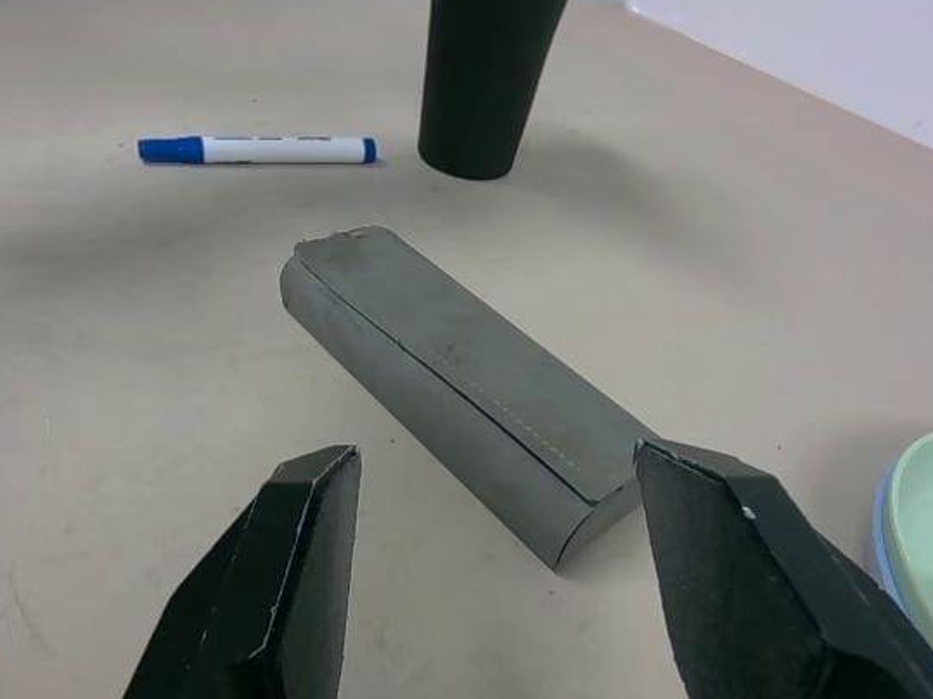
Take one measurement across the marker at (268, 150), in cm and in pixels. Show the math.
Actual span ≈ 12.9 cm
Endpoints: (139, 150), (376, 150)
Span in pixels = 376 − 139 = 237 px
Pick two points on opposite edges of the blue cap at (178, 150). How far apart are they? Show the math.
Actual span ≈ 3.1 cm
Endpoints: (139, 150), (201, 150)
Span in pixels = 201 − 139 = 62 px
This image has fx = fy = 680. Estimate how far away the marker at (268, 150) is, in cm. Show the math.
Distance from the camera = focal length × actual span ÷ span in pixels = 680 × 12.9 ÷ 237 = 37.0 cm
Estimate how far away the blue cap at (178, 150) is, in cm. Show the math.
Distance from the camera = focal length × actual span ÷ span in pixels = 680 × 3.1 ÷ 62 = 34.0 cm
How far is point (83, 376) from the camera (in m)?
0.232
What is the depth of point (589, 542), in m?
0.211
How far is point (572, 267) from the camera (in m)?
0.346
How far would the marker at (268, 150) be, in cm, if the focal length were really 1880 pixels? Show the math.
Distance from the camera = focal length × actual span ÷ span in pixels = 1880 × 12.9 ÷ 237 = 102.3 cm
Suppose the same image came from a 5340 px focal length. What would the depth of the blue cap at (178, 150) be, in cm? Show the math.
Distance from the camera = focal length × actual span ÷ span in pixels = 5340 × 3.1 ÷ 62 = 267.0 cm
